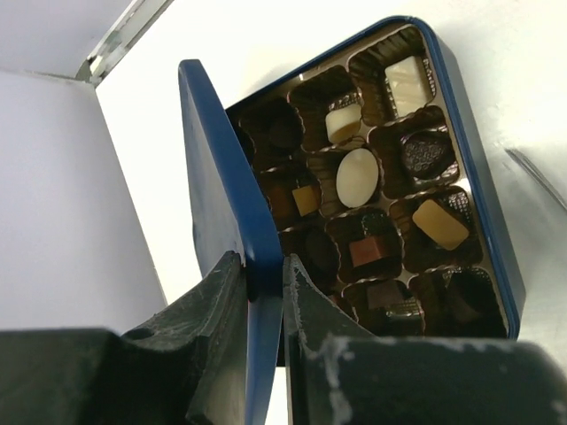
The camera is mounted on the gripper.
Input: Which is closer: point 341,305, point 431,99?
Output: Point 431,99.
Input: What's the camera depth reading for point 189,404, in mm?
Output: Approximately 56 mm.
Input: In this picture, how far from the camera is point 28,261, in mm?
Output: Approximately 380 mm.
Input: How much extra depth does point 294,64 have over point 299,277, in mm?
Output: Approximately 184 mm.
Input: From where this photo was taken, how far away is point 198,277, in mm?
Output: Approximately 386 mm.
